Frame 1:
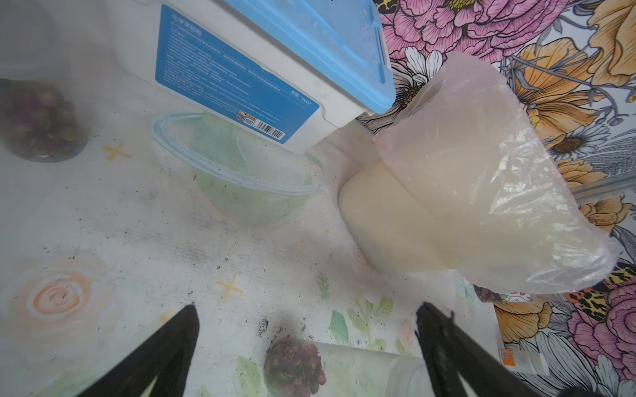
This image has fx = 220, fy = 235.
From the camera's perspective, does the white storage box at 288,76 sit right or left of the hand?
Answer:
left
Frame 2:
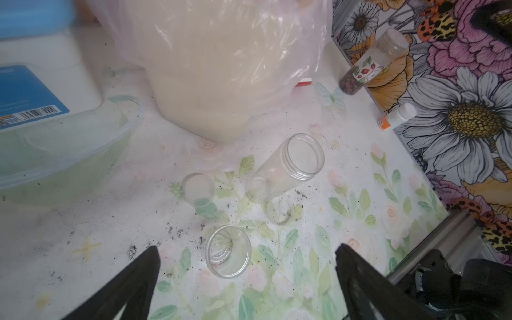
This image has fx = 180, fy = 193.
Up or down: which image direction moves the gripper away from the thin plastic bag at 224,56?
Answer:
down
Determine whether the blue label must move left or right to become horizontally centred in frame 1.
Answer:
right
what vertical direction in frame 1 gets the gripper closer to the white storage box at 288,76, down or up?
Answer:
up
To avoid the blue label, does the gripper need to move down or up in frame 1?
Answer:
down
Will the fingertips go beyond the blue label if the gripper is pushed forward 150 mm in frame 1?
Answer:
nope
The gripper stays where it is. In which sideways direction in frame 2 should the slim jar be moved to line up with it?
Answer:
left
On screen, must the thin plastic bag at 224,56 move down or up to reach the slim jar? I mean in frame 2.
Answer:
down
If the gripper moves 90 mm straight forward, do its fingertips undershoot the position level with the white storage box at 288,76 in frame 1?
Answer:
yep
